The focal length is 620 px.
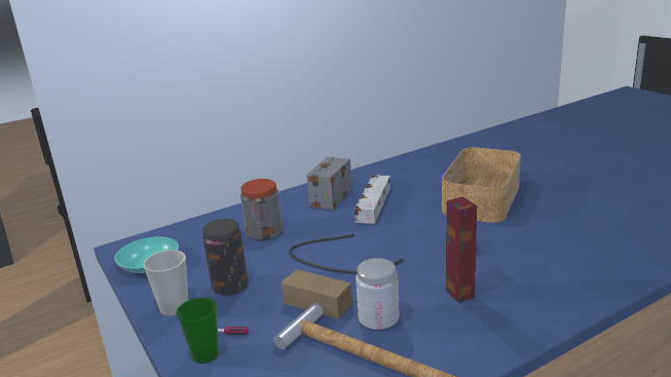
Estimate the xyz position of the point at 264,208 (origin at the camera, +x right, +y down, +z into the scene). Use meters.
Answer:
(-0.159, 0.044, 1.401)

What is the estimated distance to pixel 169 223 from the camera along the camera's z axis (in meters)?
1.895

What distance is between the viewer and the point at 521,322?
1101 millimetres

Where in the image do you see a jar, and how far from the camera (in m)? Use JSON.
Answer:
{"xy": [377, 294], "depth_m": 1.072}

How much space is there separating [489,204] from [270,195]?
1.635 feet

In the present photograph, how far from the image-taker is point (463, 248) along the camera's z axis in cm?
112.0

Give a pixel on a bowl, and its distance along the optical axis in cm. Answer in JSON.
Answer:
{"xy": [141, 251], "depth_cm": 141.0}

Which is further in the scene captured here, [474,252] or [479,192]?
[479,192]

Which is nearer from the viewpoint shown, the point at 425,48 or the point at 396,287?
the point at 396,287

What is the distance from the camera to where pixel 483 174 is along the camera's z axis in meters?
1.655

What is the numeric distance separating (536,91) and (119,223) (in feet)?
5.609

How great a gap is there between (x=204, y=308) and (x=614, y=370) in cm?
156.5

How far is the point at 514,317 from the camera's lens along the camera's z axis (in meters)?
1.113

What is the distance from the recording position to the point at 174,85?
1.766 metres

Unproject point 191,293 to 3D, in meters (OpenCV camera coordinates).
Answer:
(-0.289, 0.211, 1.260)

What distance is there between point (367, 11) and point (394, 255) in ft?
3.234

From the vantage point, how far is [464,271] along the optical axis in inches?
44.95

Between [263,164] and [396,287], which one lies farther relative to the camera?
[263,164]

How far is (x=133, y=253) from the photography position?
1399 millimetres

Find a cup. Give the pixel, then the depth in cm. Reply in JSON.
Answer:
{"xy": [169, 279], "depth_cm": 115.3}
